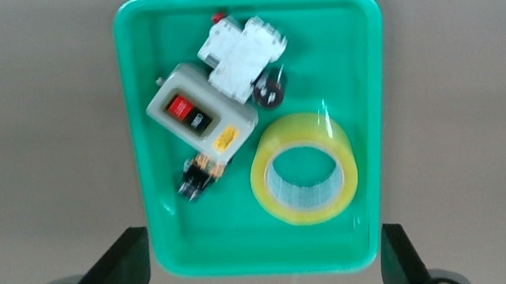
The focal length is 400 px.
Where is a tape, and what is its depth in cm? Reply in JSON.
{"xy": [301, 206], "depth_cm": 42.5}
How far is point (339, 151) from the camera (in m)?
0.40
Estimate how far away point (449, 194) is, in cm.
46.4
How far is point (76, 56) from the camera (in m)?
0.42
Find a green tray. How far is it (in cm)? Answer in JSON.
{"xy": [222, 232], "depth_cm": 48.7}
